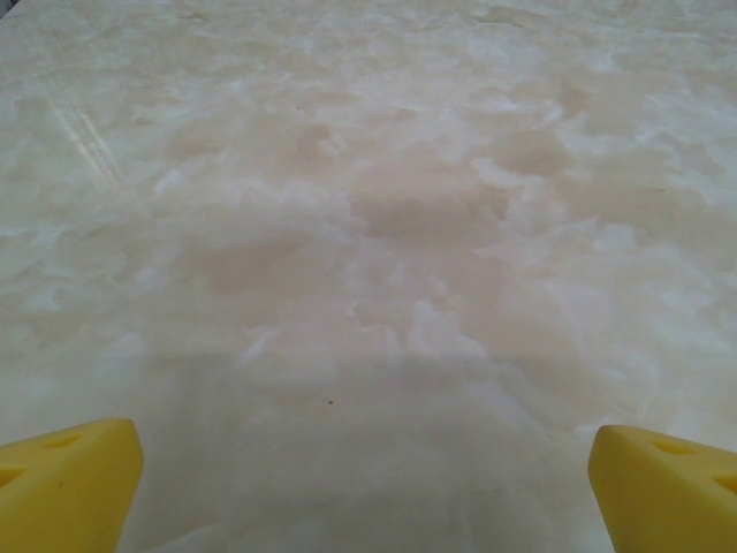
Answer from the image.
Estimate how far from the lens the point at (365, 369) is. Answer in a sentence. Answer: I'd say 6.3 inches.
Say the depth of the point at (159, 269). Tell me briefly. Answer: 7.4 inches or so.
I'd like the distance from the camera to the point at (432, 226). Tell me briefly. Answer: Depth: 7.8 inches.
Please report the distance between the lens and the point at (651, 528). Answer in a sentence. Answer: The point at (651, 528) sits about 3.0 inches away.
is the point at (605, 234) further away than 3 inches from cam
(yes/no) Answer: Yes.
